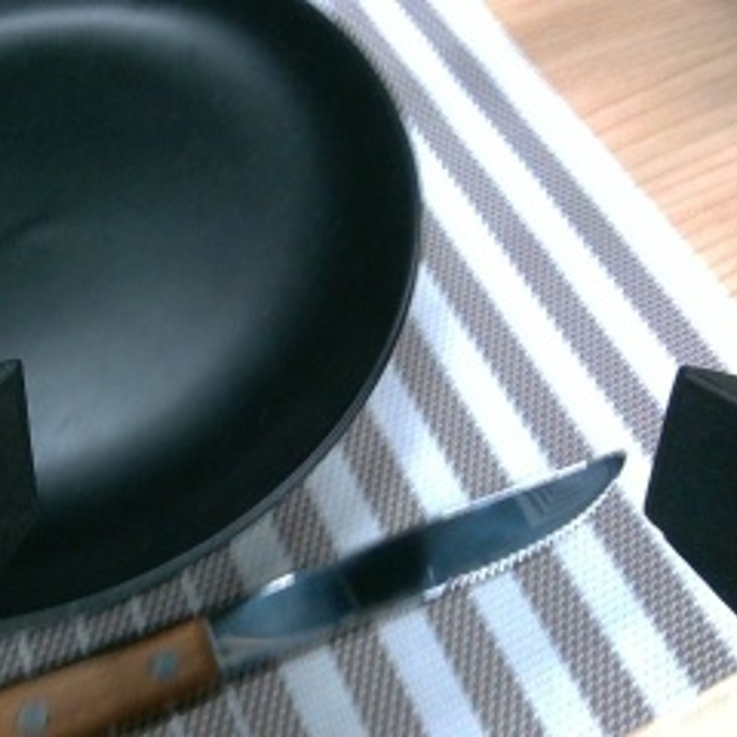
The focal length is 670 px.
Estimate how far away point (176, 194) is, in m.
0.19
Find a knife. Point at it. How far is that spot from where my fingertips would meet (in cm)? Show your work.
Where the fingertips would meet: pixel (336, 413), depth ~ 11.4 cm
Knife: pixel (317, 606), depth ~ 14.5 cm
Forward = object depth - fingertip depth = 14.5 - 11.4 = 3.1 cm
Right of the fingertips ~ -0.1 cm
Down from the fingertips ~ 4.4 cm
Straight-line distance = sqrt(forward**2 + right**2 + down**2) = sqrt(3.1**2 + (-0.1)**2 + 4.4**2) = 5.4 cm
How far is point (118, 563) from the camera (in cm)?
13.5
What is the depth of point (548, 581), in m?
0.15
